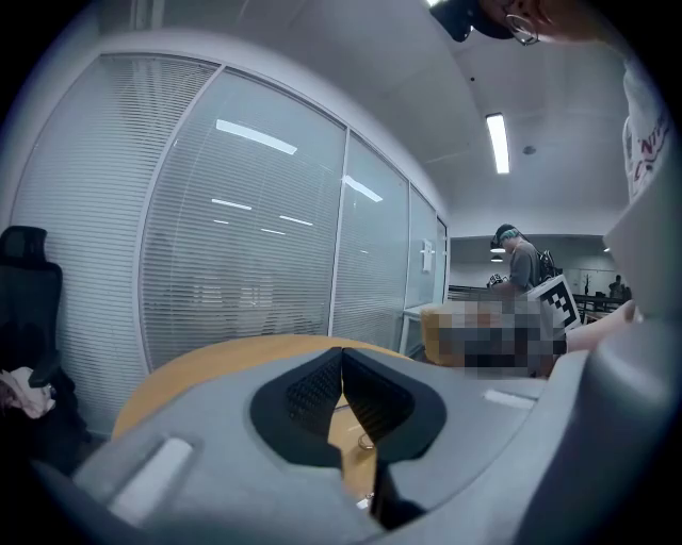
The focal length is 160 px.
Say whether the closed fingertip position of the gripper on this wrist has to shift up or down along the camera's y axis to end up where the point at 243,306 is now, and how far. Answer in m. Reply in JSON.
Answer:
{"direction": "down", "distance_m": 0.132}

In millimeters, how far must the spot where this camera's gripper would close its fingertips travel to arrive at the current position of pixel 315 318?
977

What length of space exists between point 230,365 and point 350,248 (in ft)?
3.317

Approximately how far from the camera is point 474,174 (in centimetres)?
244.8

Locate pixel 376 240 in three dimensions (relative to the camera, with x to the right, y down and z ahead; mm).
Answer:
(324, -272, 1413)

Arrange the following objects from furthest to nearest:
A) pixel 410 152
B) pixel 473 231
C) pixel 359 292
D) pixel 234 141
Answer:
pixel 473 231, pixel 410 152, pixel 359 292, pixel 234 141

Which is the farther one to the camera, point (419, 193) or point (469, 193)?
point (469, 193)

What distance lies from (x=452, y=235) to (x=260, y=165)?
3881 mm

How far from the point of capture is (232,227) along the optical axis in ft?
2.297

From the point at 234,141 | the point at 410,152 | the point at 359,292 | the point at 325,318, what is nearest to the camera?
the point at 234,141

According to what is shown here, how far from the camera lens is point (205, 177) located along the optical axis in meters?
0.581

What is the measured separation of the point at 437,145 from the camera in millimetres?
2301

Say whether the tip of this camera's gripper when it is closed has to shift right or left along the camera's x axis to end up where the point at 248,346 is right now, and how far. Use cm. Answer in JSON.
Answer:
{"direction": "left", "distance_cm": 42.6}

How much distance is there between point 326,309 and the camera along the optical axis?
108.5 centimetres

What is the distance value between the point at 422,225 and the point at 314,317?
2019mm

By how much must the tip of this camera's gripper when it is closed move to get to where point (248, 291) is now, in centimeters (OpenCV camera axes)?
(-48.4, 5.6, 65.3)

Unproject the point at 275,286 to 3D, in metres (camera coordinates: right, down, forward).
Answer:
(-0.364, 0.094, 0.857)

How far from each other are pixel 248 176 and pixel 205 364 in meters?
0.896

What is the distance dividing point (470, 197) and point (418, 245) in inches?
100.22

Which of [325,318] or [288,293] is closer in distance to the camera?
[288,293]

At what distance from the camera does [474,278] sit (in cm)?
310.5

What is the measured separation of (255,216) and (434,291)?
2.856m

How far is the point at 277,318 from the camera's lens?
0.865 m

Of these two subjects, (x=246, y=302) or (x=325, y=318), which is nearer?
(x=246, y=302)

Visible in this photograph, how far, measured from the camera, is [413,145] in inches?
81.17

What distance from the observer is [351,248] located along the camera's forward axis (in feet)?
3.969

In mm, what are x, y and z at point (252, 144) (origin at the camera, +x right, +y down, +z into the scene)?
(-502, -715, 702)
